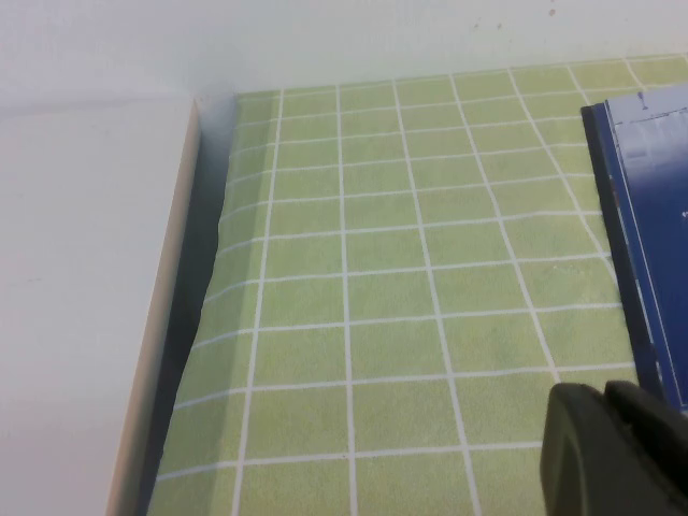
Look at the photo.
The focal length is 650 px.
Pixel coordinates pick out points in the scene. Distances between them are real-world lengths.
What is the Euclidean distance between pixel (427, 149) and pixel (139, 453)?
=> 12.1 inches.
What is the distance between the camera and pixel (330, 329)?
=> 14.3 inches.
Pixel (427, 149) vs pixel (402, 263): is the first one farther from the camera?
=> Yes.
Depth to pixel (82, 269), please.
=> 16.7 inches.
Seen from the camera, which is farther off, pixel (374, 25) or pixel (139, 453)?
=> Pixel (374, 25).
